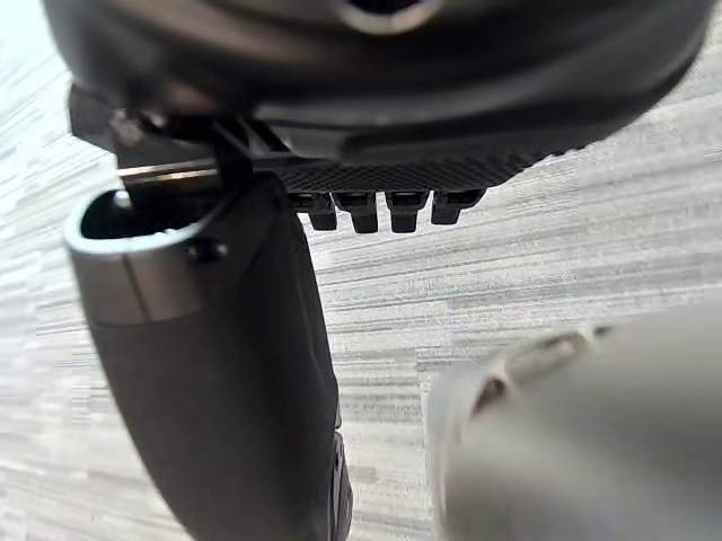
What is the distance between the camera and the point at [602, 189]? -> About 0.505 meters
distance from camera to the point at [478, 262]? -> About 0.557 meters
Report the depth value at the point at [245, 276]. -> About 0.051 meters
depth of the point at [706, 154] -> About 0.463 meters
Who's closer to the camera, the point at [69, 521] or the point at [458, 237]? -> The point at [458, 237]
